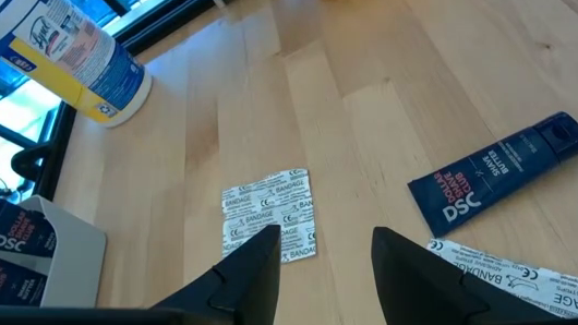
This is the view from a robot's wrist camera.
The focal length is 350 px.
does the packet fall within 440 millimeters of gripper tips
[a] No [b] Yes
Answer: [b] Yes
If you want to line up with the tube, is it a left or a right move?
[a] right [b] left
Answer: [a] right
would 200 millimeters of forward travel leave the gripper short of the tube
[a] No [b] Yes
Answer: [a] No
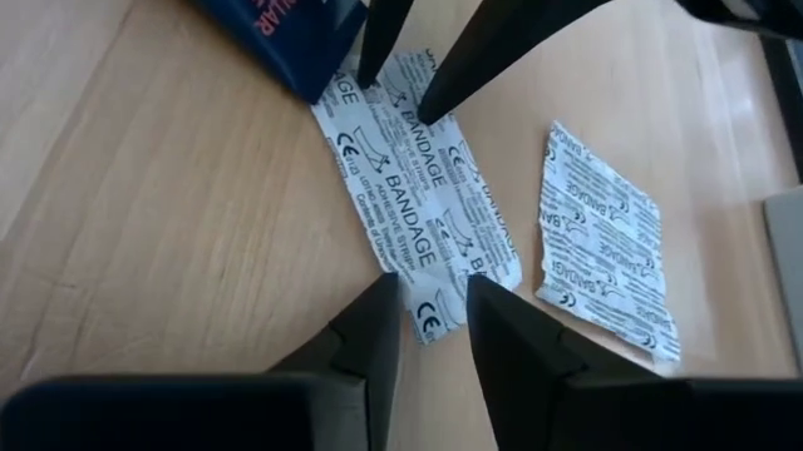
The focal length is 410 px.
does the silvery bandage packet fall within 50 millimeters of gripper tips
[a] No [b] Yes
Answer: [b] Yes
